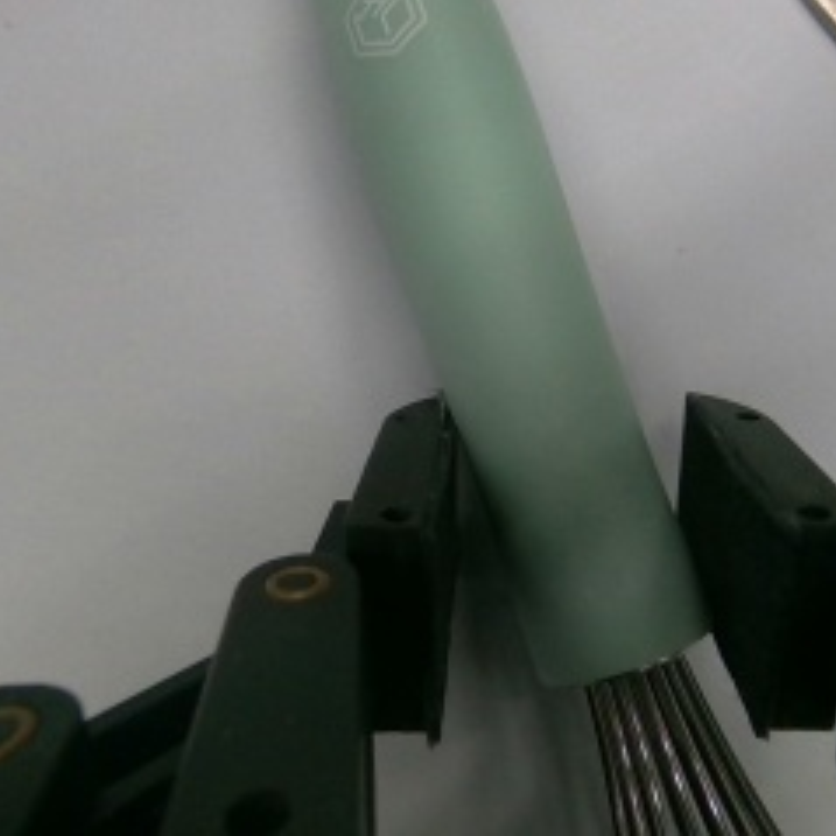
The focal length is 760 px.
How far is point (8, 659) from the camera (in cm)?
10.4
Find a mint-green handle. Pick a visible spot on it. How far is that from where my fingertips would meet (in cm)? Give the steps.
Where the fingertips would meet: pixel (554, 467), depth ≈ 11.4 cm
Mint-green handle: pixel (435, 99), depth ≈ 8.1 cm
Ahead = object depth − fingertip depth = 8.1 − 11.4 = -3.3 cm
Right of the fingertips ≈ -1.5 cm
Down from the fingertips ≈ -4.2 cm
Straight-line distance = √(ahead² + right² + down²) = √((-3.3)² + (-1.5)² + (-4.2)²) = 5.5 cm
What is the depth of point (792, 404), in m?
0.119
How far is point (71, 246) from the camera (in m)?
0.110
